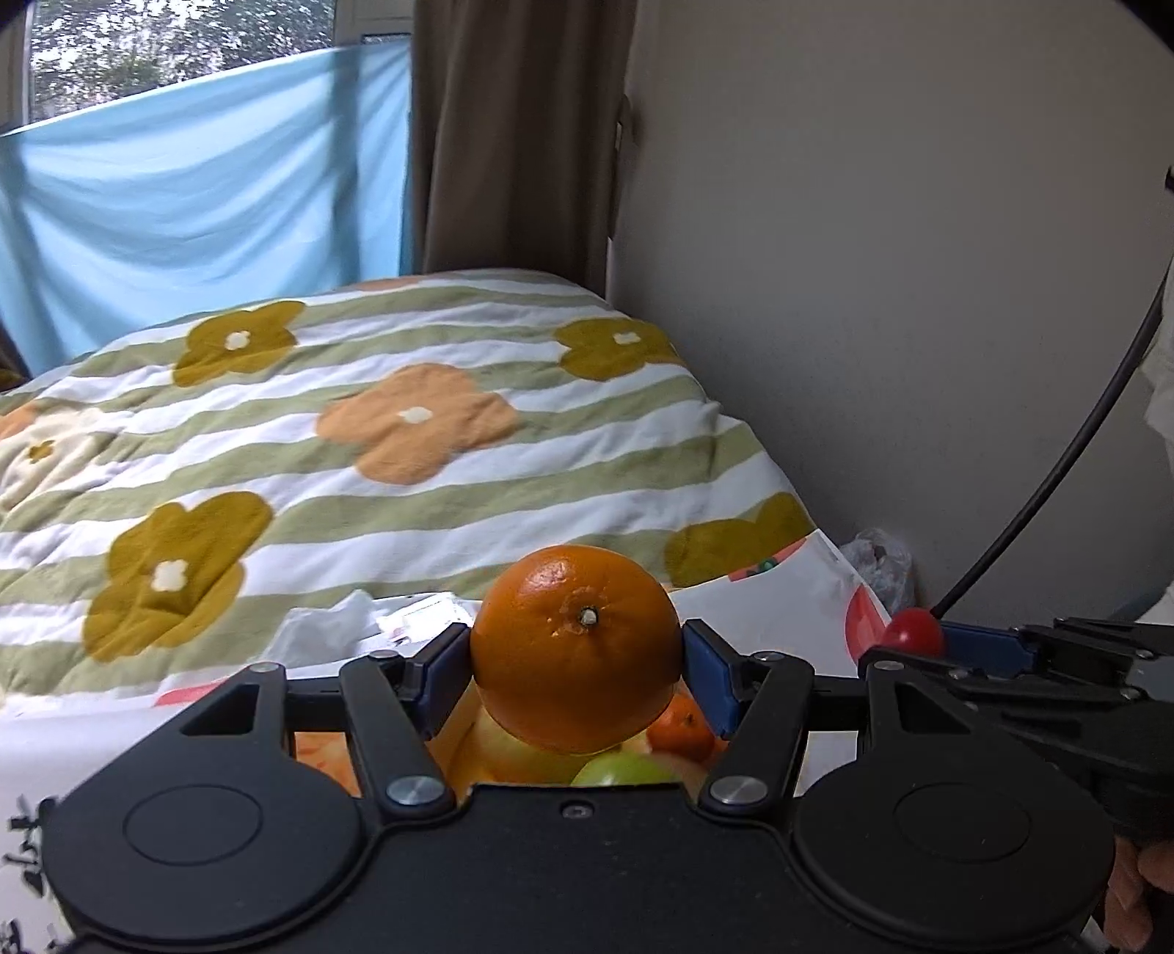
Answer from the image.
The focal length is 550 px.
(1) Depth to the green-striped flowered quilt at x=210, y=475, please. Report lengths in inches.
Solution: 24.9 in.
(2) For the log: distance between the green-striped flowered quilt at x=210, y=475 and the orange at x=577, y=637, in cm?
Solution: 72.1 cm.
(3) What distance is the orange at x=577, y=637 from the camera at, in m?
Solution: 0.126 m.
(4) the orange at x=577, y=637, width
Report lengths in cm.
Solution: 5.3 cm.
